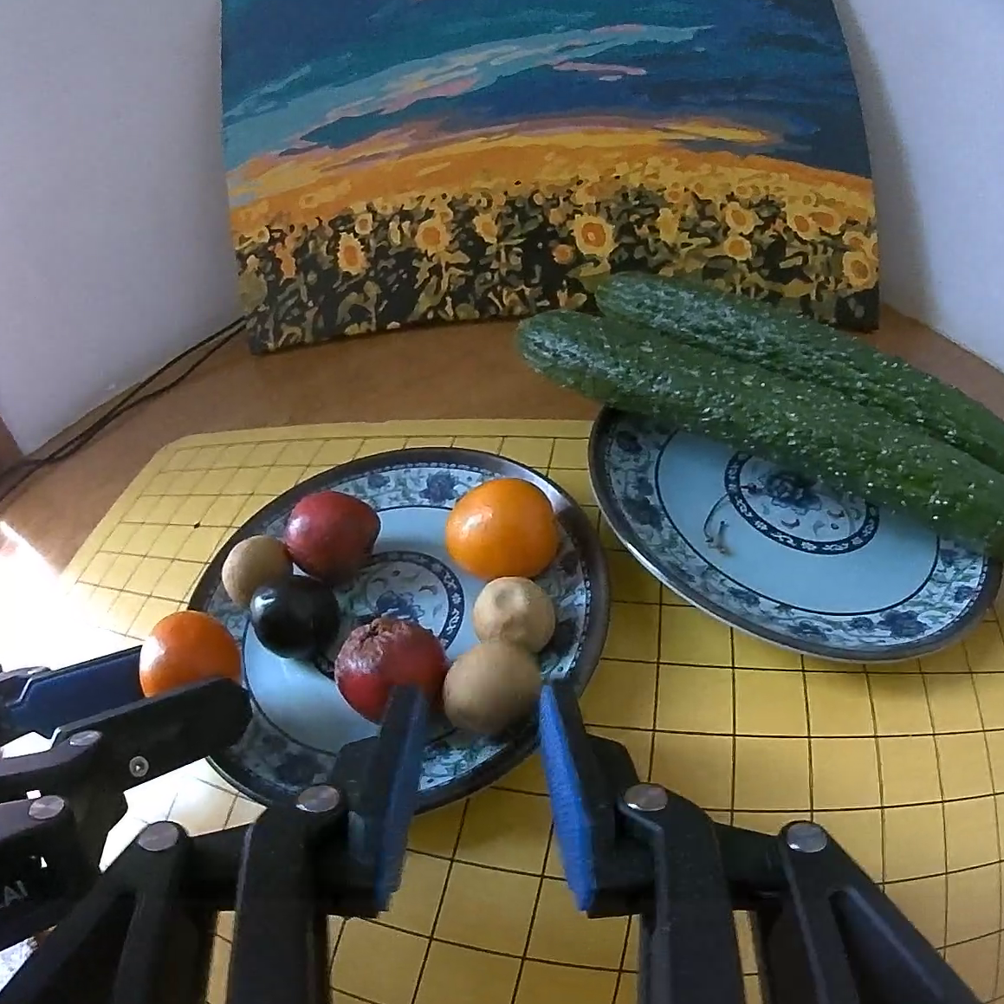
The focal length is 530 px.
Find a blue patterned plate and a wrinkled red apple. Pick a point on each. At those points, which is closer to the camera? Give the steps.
Blue patterned plate: at (592, 575), depth ≈ 16.3 cm
Wrinkled red apple: at (389, 662), depth ≈ 13.2 cm
Comparison: 13.2 < 16.3
Closer: wrinkled red apple
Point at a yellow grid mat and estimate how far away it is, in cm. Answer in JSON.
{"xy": [832, 800], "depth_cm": 11.4}
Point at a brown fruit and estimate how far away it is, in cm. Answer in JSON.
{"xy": [491, 683], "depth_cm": 13.0}
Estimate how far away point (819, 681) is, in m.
0.139
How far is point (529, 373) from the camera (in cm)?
29.2
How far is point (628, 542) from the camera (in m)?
0.161
